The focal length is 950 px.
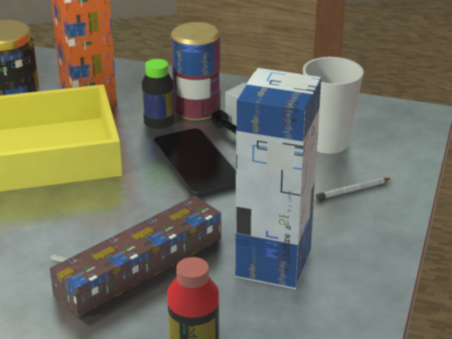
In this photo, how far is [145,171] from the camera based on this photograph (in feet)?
3.981

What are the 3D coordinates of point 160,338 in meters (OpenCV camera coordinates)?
(-0.066, 0.170, 0.957)

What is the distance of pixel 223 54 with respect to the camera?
97.74 inches

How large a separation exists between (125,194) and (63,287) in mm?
214

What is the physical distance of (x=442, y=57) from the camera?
3.588 metres

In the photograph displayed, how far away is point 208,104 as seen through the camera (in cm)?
130.9

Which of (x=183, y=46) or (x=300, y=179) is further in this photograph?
(x=183, y=46)

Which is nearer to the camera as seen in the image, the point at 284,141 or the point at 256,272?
the point at 284,141

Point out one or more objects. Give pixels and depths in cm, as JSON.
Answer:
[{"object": "box", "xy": [275, 175], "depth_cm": 95.0}, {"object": "can", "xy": [195, 70], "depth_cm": 127.5}]

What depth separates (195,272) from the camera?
34.96 inches

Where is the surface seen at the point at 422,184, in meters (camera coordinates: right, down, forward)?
(0.245, 0.019, 1.189)

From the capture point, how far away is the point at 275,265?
3.318ft

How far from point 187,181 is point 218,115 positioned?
146 millimetres

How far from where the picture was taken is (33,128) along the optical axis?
1.299 metres

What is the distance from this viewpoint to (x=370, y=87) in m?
3.390

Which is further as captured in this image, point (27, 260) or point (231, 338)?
point (27, 260)

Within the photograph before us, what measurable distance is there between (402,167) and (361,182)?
75 millimetres

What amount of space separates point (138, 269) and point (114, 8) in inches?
116.71
